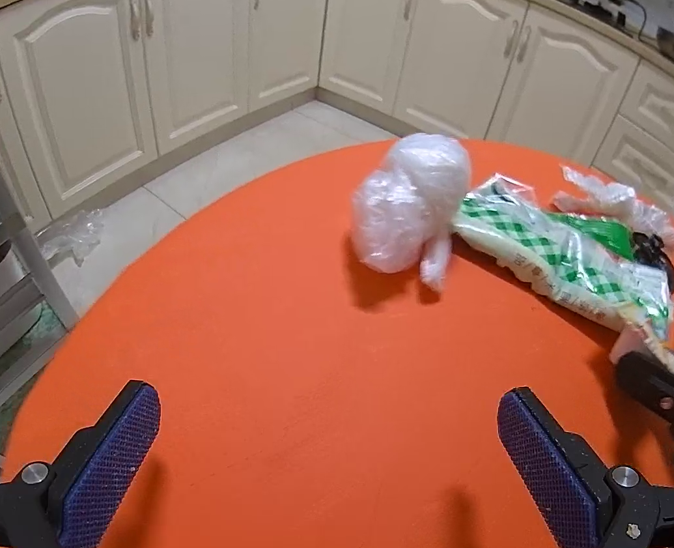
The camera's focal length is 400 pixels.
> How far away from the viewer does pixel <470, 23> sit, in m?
Roughly 1.195 m
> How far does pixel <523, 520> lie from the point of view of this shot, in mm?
Roughly 133 mm
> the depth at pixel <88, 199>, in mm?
Roughly 1182 mm
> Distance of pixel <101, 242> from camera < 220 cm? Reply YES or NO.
YES
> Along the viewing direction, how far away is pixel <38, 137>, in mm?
Roughly 909 mm
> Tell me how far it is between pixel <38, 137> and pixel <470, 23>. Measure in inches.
Roughly 54.9 in
